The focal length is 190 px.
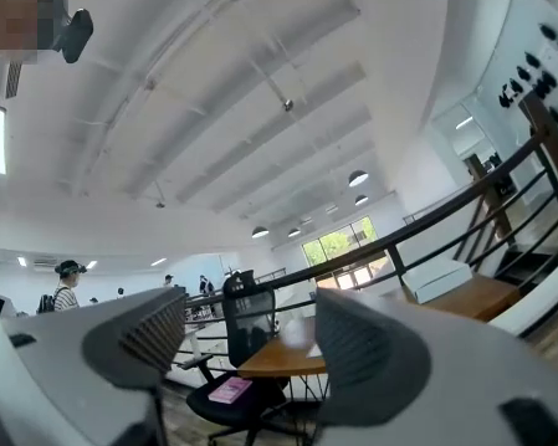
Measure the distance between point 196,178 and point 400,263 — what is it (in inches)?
176.32

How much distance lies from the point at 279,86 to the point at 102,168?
3.594 metres

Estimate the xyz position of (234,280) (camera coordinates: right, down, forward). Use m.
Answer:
(-0.333, 0.447, 1.403)

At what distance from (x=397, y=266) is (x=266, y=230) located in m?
4.464

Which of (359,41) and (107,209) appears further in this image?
(107,209)

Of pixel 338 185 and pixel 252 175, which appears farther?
pixel 338 185

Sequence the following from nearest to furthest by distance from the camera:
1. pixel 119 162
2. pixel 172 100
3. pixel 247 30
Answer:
pixel 247 30
pixel 172 100
pixel 119 162

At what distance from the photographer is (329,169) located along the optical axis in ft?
19.437

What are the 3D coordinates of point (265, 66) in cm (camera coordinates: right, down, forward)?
(-11.8, -222.9, 213.7)

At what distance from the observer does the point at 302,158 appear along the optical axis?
4862mm

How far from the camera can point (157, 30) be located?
41.30 inches

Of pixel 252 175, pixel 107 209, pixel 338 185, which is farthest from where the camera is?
pixel 338 185

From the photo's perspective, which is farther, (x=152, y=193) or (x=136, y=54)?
(x=152, y=193)

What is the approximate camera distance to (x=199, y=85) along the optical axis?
2054 mm

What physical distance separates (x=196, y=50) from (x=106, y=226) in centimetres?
401.5

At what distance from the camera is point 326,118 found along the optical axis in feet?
12.730

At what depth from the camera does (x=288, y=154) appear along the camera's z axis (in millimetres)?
4768

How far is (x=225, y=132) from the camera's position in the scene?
3.239 meters

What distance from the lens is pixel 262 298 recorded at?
1.270 meters

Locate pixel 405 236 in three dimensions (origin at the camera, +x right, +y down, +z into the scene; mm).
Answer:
(792, 101, 1102)

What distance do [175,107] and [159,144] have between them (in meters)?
0.871

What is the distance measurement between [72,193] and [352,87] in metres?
6.171

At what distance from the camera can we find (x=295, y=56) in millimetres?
2001
